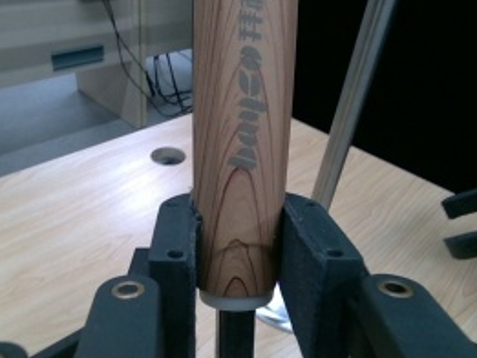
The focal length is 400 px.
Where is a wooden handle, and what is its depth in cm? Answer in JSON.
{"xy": [245, 15], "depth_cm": 8.6}
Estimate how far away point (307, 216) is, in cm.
9.3
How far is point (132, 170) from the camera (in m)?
0.527
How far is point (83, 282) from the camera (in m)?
0.377
